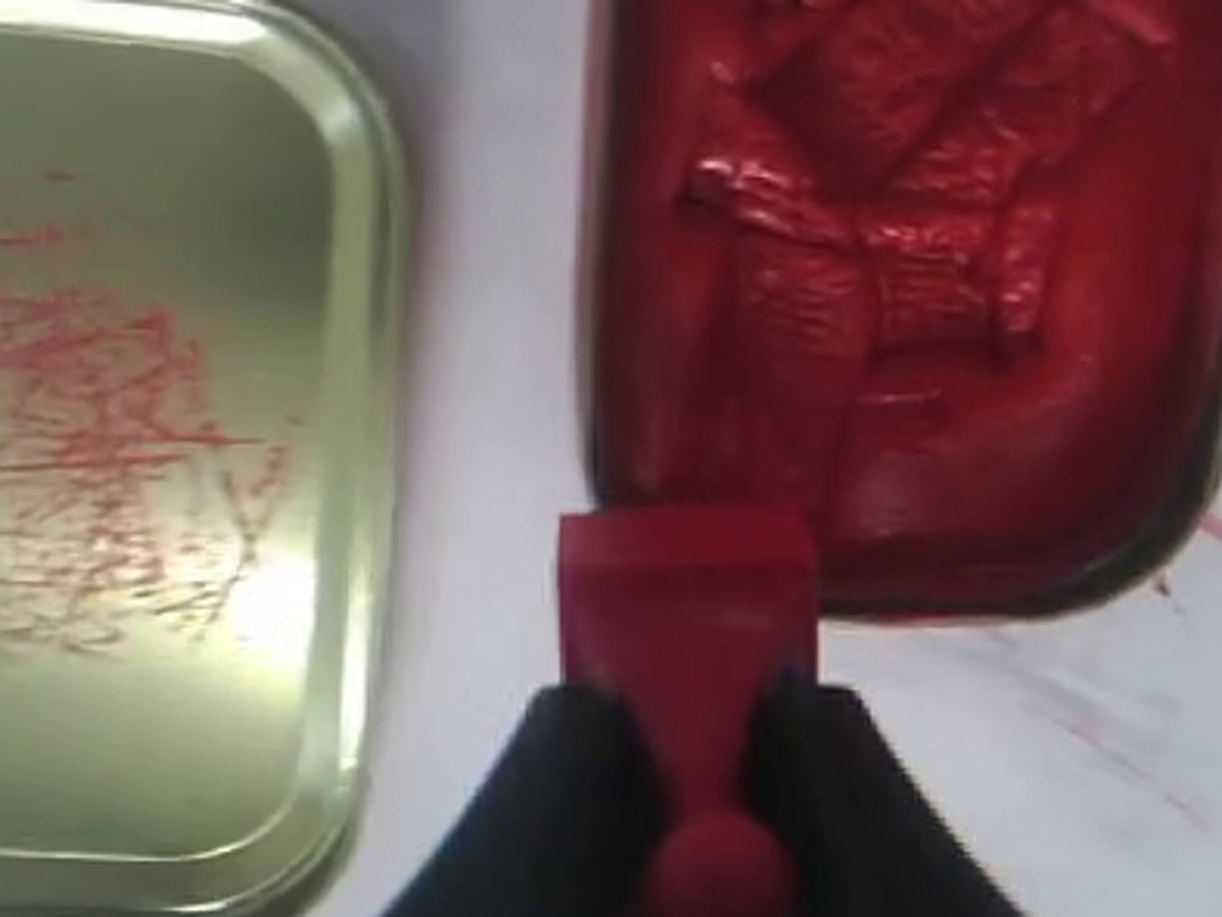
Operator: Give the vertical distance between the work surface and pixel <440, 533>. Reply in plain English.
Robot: Its height is 0.0 inches.
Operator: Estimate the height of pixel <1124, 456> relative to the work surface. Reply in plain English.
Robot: It's 0.6 inches up.
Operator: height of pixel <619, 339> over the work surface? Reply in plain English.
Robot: Its height is 0.7 inches.
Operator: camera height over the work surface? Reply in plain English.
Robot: The camera is at 8.1 inches.
